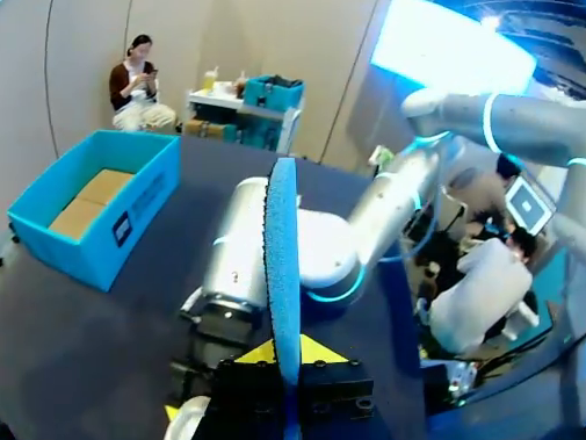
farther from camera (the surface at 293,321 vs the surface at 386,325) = the surface at 386,325
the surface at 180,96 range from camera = 207.9 cm
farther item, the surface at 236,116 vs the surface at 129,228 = the surface at 236,116
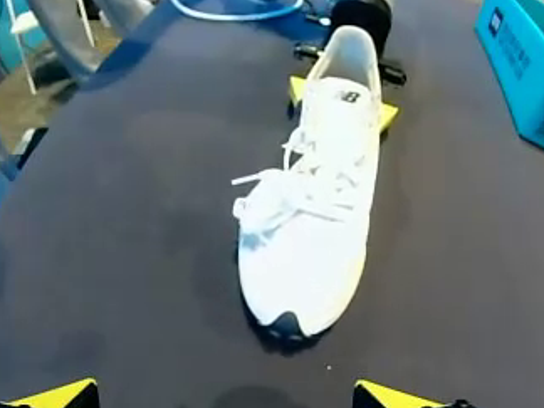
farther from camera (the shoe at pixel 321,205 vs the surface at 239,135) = the surface at 239,135
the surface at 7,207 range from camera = 33.5 cm
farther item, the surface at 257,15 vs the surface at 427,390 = the surface at 257,15
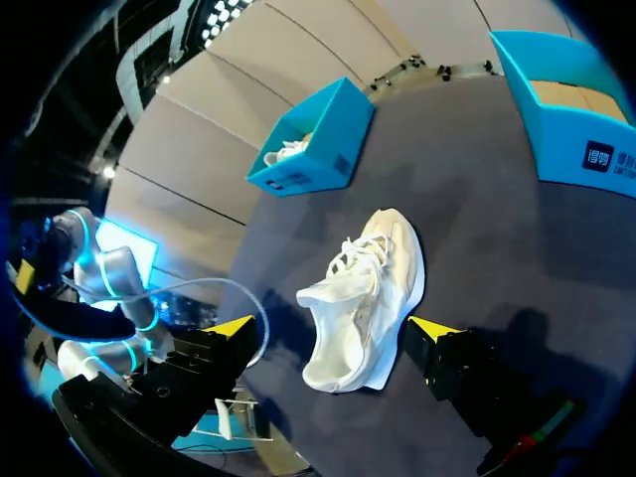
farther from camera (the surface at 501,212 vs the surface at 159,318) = the surface at 159,318
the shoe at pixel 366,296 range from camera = 23.0 cm
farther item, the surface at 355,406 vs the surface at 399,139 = the surface at 399,139
